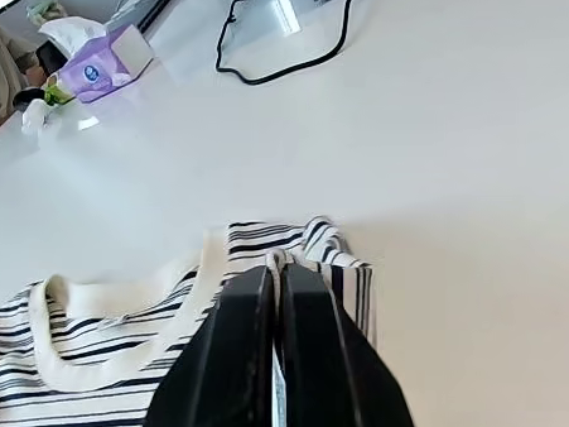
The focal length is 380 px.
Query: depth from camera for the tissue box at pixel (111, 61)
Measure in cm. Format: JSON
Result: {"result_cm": 60.0}
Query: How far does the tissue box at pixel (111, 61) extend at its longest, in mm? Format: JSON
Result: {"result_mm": 157}
